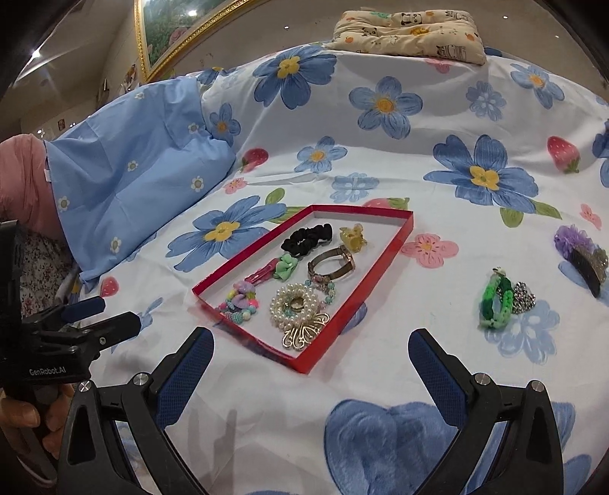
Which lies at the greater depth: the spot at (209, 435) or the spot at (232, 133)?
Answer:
The spot at (232, 133).
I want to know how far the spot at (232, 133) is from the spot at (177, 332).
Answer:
28.8 in.
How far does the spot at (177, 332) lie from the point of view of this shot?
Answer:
8.3 in.
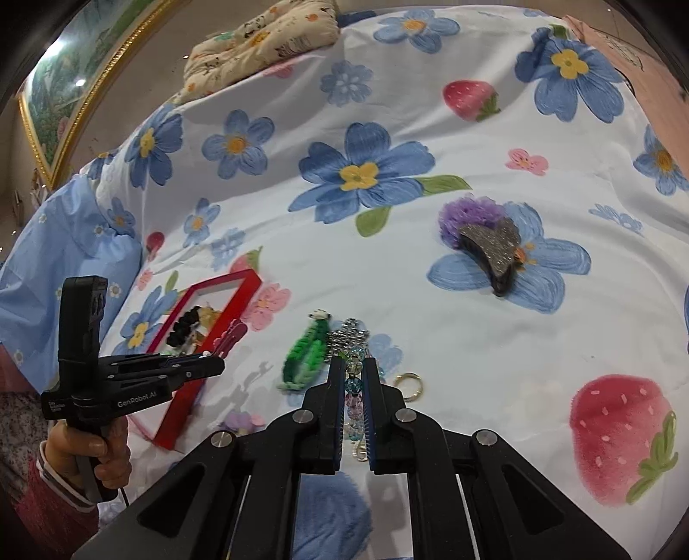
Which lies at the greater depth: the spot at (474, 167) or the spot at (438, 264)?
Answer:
The spot at (474, 167).
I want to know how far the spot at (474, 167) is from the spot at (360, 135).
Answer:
9.3 in.
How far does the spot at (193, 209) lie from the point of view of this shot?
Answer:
23.4 in.
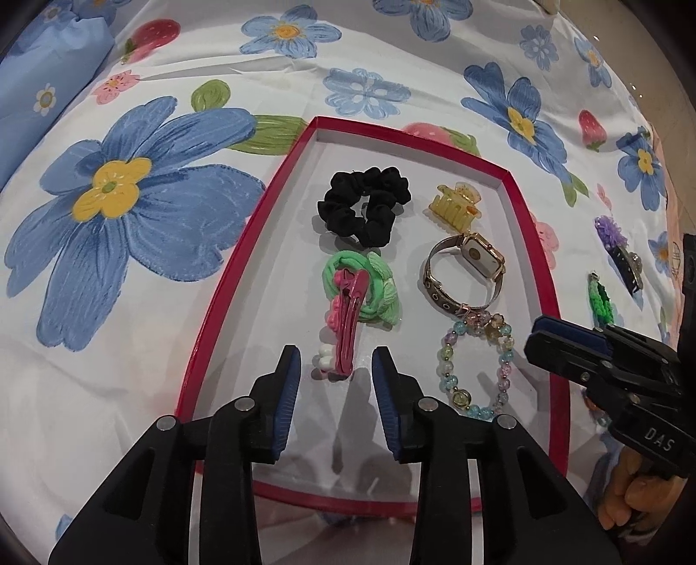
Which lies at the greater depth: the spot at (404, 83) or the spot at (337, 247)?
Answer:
The spot at (404, 83).
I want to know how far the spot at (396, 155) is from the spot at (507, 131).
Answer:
10.1 in.
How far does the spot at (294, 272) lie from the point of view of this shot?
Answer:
6.3 in.
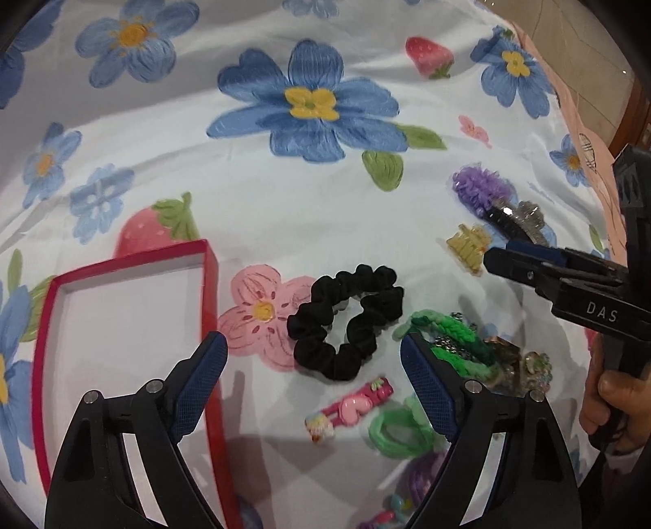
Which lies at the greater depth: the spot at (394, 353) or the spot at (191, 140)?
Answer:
The spot at (191, 140).
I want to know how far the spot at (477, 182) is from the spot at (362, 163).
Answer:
5.5 in.
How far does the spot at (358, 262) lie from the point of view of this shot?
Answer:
7.6 in.
